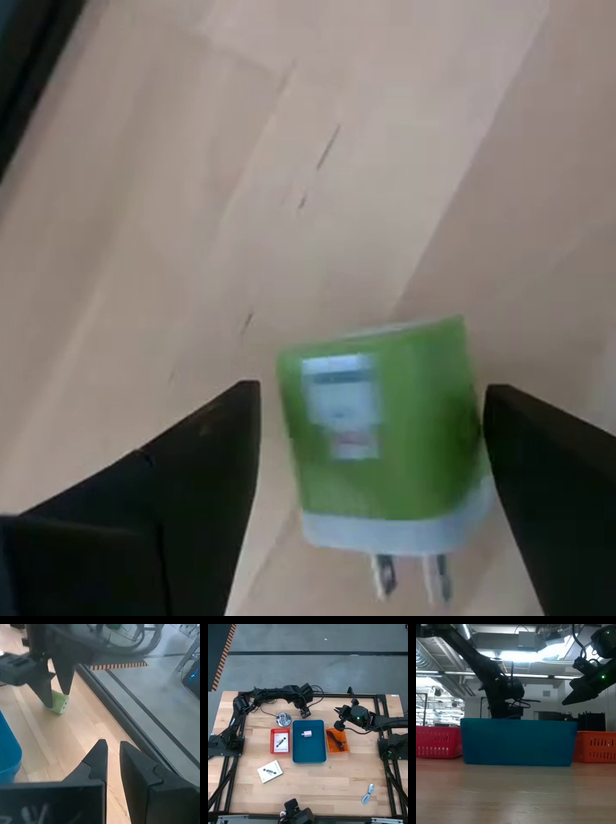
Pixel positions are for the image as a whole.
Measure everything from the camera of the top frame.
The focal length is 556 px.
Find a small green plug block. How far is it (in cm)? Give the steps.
Location: (380, 428)
Opposite edges: (368, 330), (405, 557)
Size in the image = √((405 − 368)² + (557 − 330)²) = 230 px
Physical size ≈ 4.0 cm
Distance = focal length × physical size / size in the image = 556 × 4.0 / 230 = 9.7 cm
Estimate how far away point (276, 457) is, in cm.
12.6
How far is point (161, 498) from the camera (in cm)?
6.2
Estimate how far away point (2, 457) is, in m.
0.13
